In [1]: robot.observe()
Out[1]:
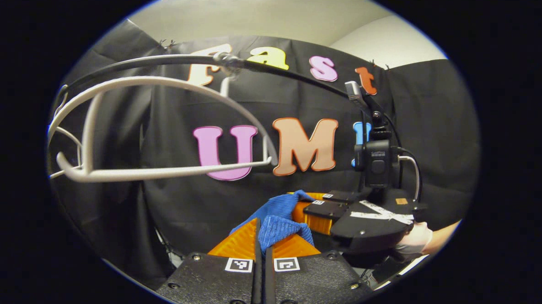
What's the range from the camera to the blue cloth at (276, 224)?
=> The blue cloth at (276, 224) has a depth from the camera of 107 millimetres.
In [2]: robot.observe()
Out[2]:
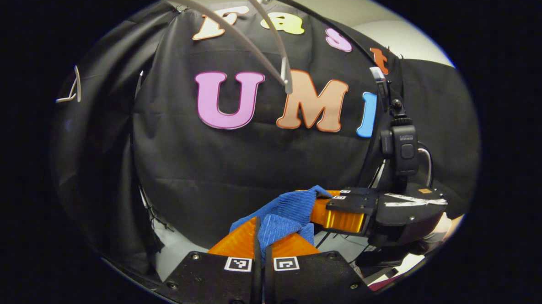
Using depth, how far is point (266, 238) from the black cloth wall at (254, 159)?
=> A string stretched from point (266, 238) to the black cloth wall at (254, 159) would measure 527 millimetres.
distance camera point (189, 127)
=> Point (189, 127) has a depth from the camera of 532 millimetres.
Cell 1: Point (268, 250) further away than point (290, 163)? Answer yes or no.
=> no
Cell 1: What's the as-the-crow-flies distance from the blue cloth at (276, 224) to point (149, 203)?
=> Going straight from the blue cloth at (276, 224) to point (149, 203) covers 847 millimetres.
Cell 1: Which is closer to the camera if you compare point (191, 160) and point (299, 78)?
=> Of the two, point (191, 160) and point (299, 78), the one nearest the camera is point (299, 78).
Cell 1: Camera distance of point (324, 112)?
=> Point (324, 112) sits 661 millimetres from the camera.
